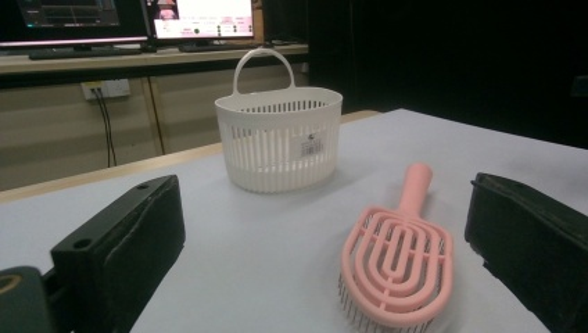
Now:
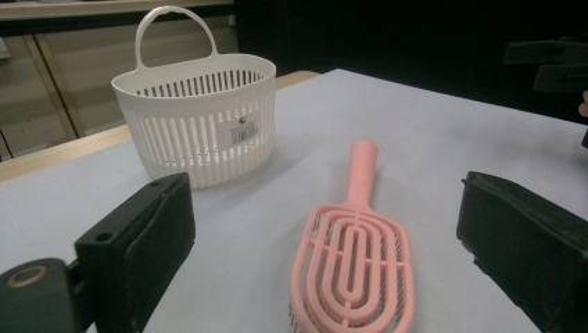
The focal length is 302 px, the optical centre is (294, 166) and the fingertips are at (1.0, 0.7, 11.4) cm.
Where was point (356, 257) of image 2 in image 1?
[401, 247]
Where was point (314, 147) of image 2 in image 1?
[372, 170]
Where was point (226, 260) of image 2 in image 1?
[288, 247]
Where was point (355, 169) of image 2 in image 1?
[408, 186]
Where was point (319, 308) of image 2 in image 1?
[365, 279]
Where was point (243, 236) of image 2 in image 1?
[303, 231]
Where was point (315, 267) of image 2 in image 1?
[363, 250]
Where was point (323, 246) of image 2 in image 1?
[372, 235]
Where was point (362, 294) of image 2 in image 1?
[404, 274]
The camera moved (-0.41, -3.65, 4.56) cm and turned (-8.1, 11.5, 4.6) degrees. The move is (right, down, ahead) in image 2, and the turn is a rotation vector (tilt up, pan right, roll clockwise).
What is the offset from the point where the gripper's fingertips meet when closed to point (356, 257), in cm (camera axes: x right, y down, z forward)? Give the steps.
Match in image 1: (401, 247)
Lens distortion: small
With the camera's turn undone = (401, 247) rotated by (8.1, -11.5, -4.6) degrees = (339, 194)
Parallax in y = 194 − 257 = -63 px
Pixels from centre = 194 − 166 = 28 px
Depth = (focal length × move down − pixels from centre × move ahead) / parallax = (302 × (-3.65) − 28 × 4.56) / (-63) = (-1102.3 − 127.68) / (-63) = -1229.98 / (-63) = 19.5 cm
Right of the camera = (x − centre x) × depth / focal length = (356 − 294) × 19.5 / 302 = 4.0 cm
Down from the camera = (y − centre y) × depth / focal length = (257 − 166) × 19.5 / 302 = 5.9 cm
Offset = (right, down, depth) − fingertips = (4.0, 5.9, 19.5) − (1.0, 0.7, 11.4) = (3.0, 5.2, 8.1) cm
Would the fingertips close on that exact spot? no
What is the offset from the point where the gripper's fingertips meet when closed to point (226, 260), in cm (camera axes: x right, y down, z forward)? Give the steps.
Match in image 1: (288, 247)
Lens distortion: small
With the camera's turn undone = (288, 247) rotated by (8.1, -11.5, -4.6) degrees = (232, 206)
Parallax in y = 206 − 260 = -54 px
Pixels from centre = 206 − 166 = 40 px
Depth = (focal length × move down − pixels from centre × move ahead) / parallax = (302 × (-3.65) − 40 × 4.56) / (-54) = (-1102.3 − 182.4) / (-54) = -1284.7 / (-54) = 23.8 cm
Right of the camera = (x − centre x) × depth / focal length = (226 − 294) × 23.8 / 302 = -5.4 cm
Down from the camera = (y − centre y) × depth / focal length = (260 − 166) × 23.8 / 302 = 7.4 cm
Offset = (right, down, depth) − fingertips = (-5.4, 7.4, 23.8) − (1.0, 0.7, 11.4) = (-6.4, 6.7, 12.4) cm
Would the fingertips close on that exact spot? no
